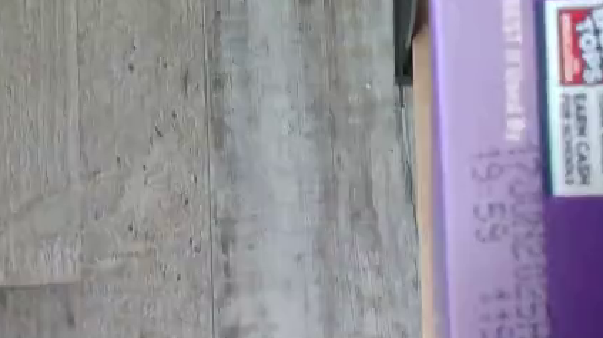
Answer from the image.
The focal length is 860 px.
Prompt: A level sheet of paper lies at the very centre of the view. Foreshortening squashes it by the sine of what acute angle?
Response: 85°

